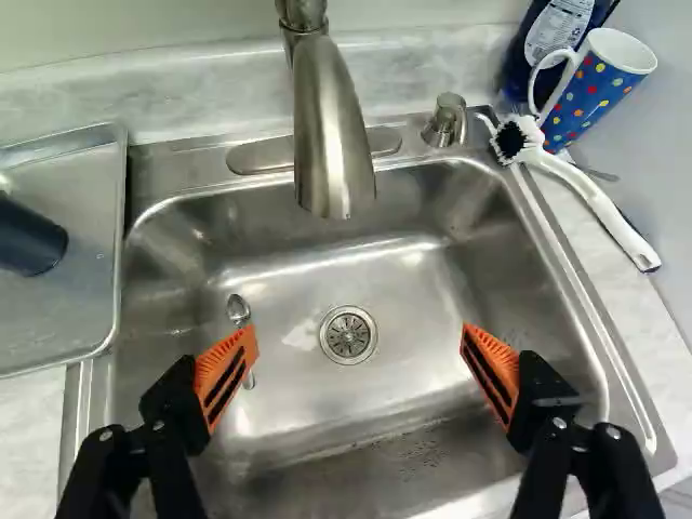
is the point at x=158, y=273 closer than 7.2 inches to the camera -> No.
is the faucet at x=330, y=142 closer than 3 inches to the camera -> No.
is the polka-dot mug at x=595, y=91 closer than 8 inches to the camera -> No.
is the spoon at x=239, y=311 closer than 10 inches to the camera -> No.
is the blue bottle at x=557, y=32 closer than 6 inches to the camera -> No.
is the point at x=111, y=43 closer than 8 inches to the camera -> No.
